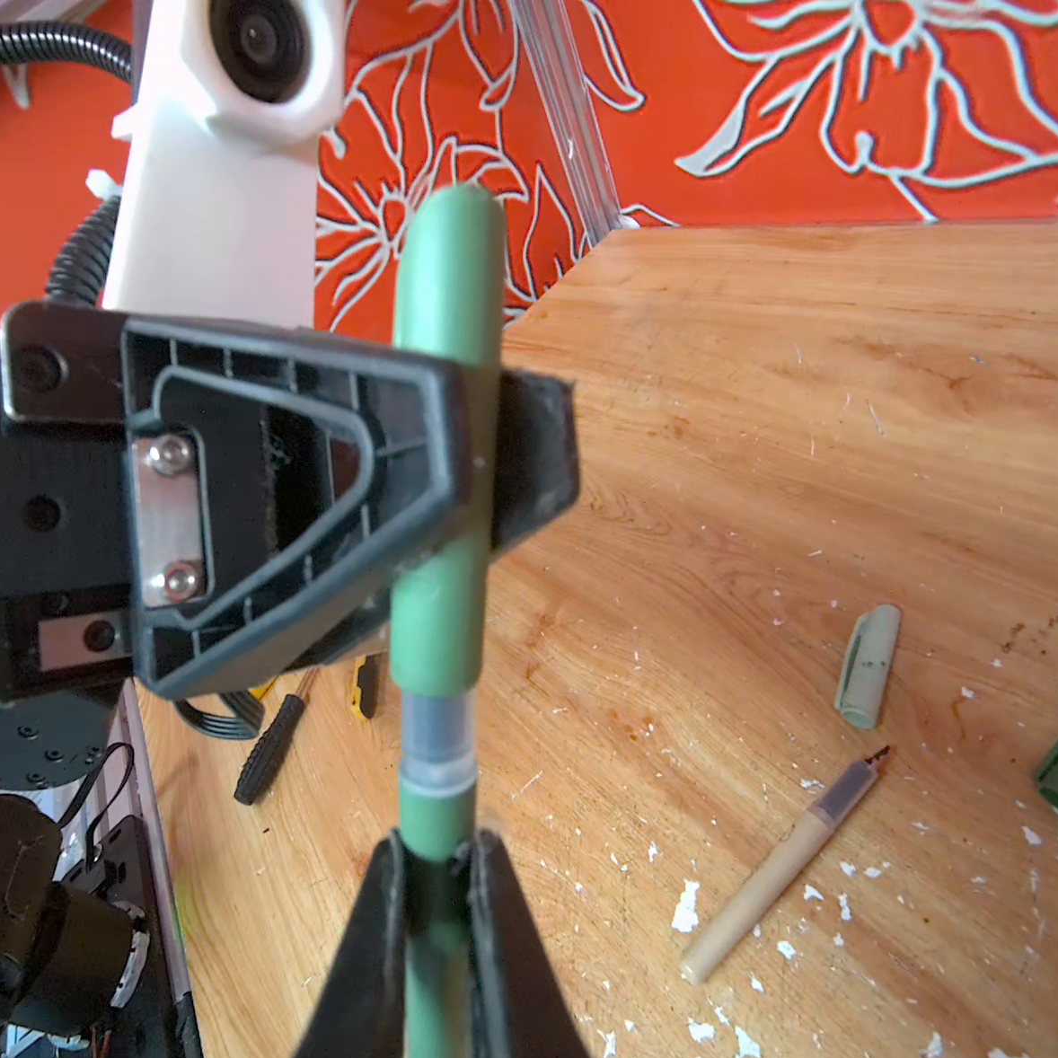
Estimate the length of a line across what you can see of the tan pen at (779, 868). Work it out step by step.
Real size ≈ 12.2 cm
Endpoints: (685, 979), (882, 749)
Apparent size = √((882 − 685)² + (979 − 749)²) = 303 px
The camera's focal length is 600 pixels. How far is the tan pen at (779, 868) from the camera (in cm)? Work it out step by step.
Depth = focal length × real size ÷ apparent size = 600 × 12.2 ÷ 303 = 24.2 cm
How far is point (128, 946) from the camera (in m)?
0.36
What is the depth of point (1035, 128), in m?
0.41
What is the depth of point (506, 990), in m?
0.06
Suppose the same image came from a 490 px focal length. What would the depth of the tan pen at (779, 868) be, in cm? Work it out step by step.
Depth = focal length × real size ÷ apparent size = 490 × 12.2 ÷ 303 = 19.7 cm
